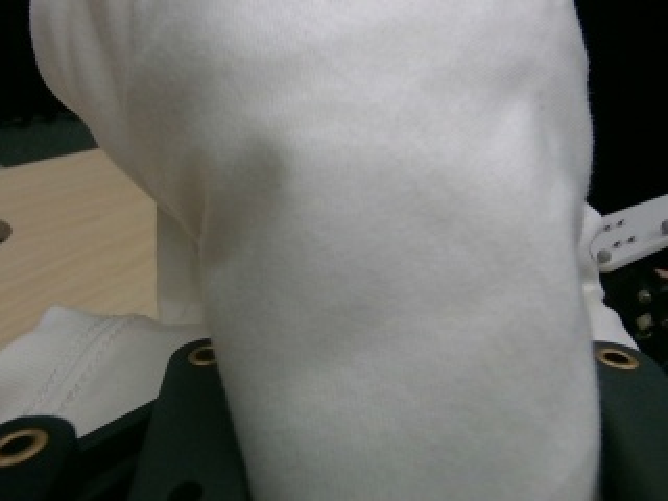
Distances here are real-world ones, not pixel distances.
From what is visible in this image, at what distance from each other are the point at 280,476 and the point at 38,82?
8.464 feet

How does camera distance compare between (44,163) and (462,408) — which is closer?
(462,408)

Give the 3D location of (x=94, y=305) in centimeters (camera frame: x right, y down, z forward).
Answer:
(-15.3, 3.6, 29.2)

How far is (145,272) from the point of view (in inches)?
12.96

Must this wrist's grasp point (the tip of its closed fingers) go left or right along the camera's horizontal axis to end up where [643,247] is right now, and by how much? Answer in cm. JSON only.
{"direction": "right", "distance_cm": 14.5}

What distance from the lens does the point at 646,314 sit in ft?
0.782

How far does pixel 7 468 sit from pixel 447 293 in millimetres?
61

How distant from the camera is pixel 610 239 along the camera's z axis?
0.804 ft

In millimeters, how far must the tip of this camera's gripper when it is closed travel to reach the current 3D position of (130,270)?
266

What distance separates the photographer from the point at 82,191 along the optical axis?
0.404 metres

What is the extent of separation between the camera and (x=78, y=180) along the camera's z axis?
0.419m

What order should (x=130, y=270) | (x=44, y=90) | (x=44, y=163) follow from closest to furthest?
(x=130, y=270), (x=44, y=163), (x=44, y=90)

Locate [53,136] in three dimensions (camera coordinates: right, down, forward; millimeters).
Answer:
(-1304, -529, 2118)

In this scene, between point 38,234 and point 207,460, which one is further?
point 38,234

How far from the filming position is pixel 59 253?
32.8 centimetres

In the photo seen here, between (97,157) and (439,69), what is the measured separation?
0.486 m

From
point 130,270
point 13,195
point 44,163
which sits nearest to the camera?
point 130,270

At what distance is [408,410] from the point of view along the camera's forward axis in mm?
51

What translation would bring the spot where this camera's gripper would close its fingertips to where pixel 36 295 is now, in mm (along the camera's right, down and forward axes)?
(-200, 21, 175)

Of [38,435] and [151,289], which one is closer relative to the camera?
[38,435]

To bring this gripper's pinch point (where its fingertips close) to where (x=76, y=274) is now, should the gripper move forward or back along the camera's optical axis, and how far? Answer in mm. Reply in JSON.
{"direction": "forward", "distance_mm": 199}

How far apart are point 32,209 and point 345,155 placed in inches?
15.73

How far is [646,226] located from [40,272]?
0.373 meters

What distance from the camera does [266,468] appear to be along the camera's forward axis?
0.056 meters

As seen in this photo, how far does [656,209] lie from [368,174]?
264 mm

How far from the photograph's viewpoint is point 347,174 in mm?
51

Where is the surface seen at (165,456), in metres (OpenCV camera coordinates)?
(-0.022, 0.027, 0.061)
